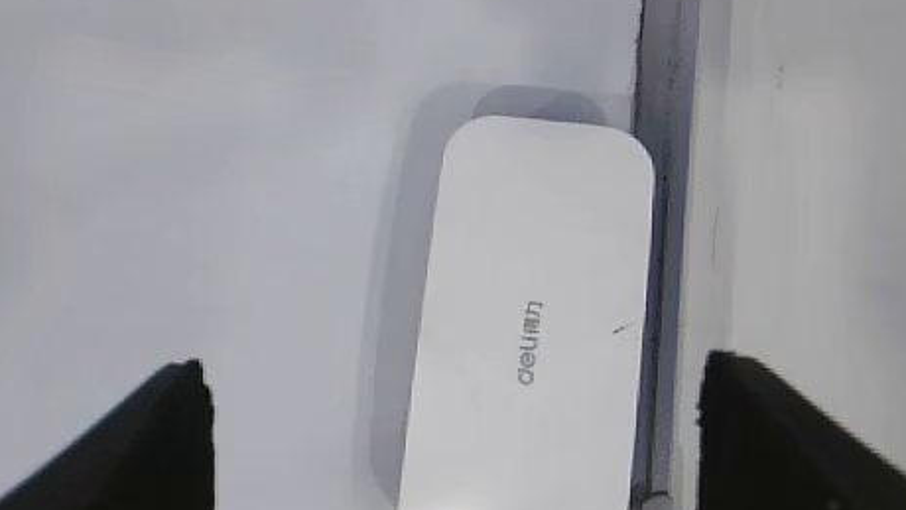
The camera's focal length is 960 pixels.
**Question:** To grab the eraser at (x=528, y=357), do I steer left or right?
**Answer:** right

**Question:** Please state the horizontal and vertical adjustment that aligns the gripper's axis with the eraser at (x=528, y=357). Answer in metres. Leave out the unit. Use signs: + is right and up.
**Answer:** 0.023, -0.069

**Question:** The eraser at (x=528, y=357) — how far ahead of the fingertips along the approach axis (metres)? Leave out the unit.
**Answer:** 0.121

